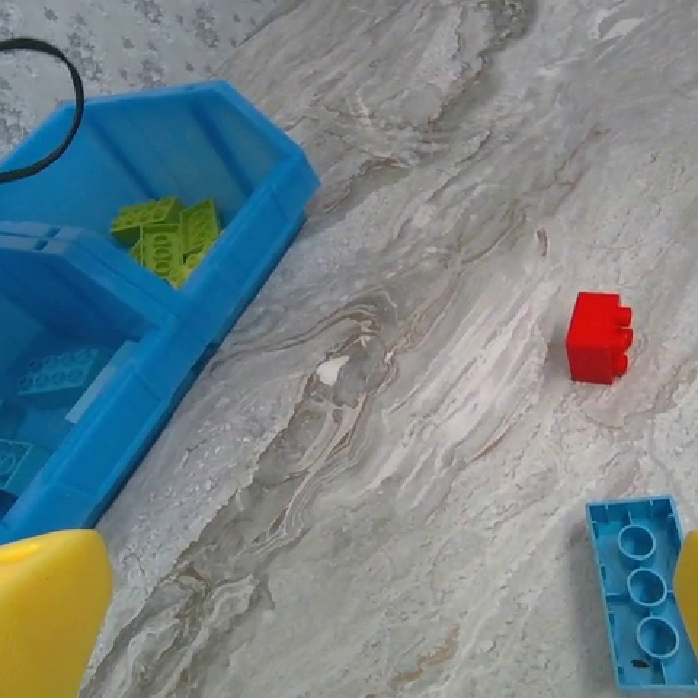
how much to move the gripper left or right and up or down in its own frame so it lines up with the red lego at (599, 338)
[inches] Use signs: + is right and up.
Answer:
(3.7, -1.3)
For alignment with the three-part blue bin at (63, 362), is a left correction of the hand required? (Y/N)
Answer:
Y
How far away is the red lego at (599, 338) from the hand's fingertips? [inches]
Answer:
7.6
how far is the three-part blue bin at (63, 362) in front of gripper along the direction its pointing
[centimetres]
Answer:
29.5
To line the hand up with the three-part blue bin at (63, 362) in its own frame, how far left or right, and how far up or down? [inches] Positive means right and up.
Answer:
(-9.3, -4.5)
